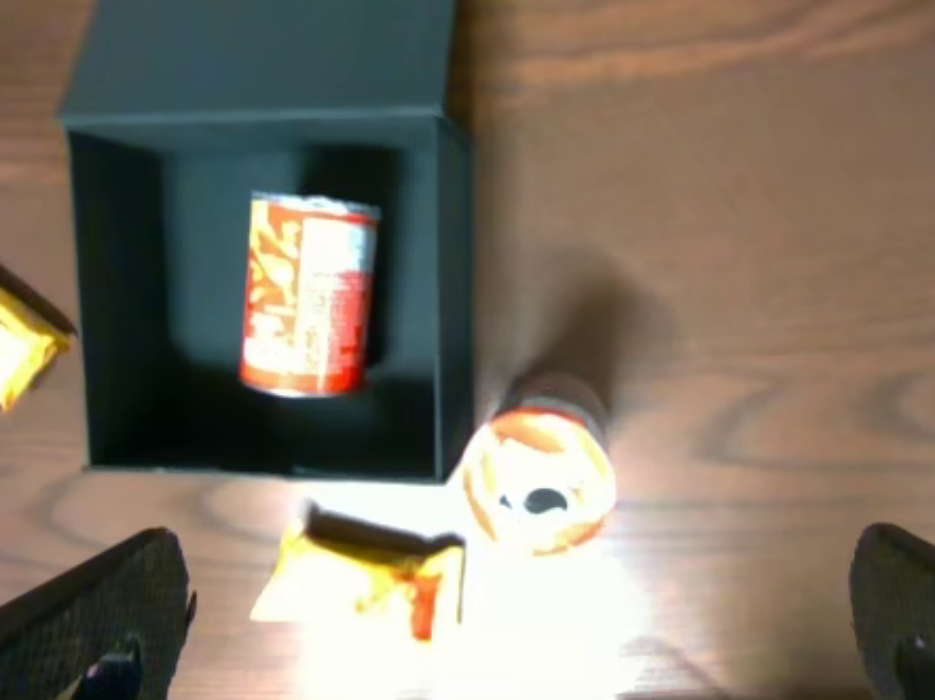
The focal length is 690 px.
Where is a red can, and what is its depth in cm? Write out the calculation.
Pixel: (312, 233)
Opposite edges: (300, 395), (317, 196)
Size in the image = √((317 − 300)² + (395 − 196)²) = 200 px
Actual size ≈ 10.2 cm
Distance = focal length × actual size ÷ size in the image = 690 × 10.2 ÷ 200 = 35.2 cm
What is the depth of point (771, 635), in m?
0.408
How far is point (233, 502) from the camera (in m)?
0.443
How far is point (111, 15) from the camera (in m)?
0.359
